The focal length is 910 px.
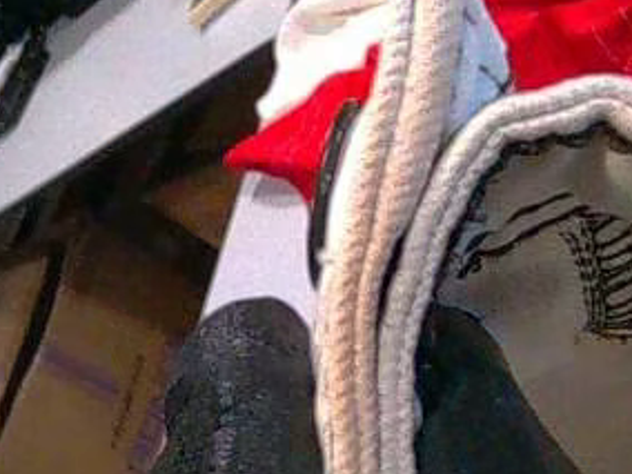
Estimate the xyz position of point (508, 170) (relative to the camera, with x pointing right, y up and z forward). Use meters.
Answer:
(0.017, 0.006, 0.083)

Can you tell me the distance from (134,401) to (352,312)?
50.67 inches

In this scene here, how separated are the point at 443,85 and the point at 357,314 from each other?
0.062 feet

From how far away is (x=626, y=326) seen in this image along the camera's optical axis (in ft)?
0.383

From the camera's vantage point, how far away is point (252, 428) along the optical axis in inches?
2.60

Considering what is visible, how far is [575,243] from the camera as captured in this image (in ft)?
0.325

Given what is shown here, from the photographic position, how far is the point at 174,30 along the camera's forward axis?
3.129ft

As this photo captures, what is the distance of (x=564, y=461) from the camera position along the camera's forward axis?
66 mm

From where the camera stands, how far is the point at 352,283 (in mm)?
66

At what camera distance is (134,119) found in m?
0.906

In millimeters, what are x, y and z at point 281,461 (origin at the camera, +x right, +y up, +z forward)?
(-2, -16, 64)

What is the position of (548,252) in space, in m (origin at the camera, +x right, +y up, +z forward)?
(0.025, -0.002, 0.100)

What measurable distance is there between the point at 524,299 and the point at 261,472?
0.053m

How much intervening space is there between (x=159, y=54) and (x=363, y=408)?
0.923m

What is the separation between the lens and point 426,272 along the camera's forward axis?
6.8cm

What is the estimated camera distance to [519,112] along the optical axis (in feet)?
0.235
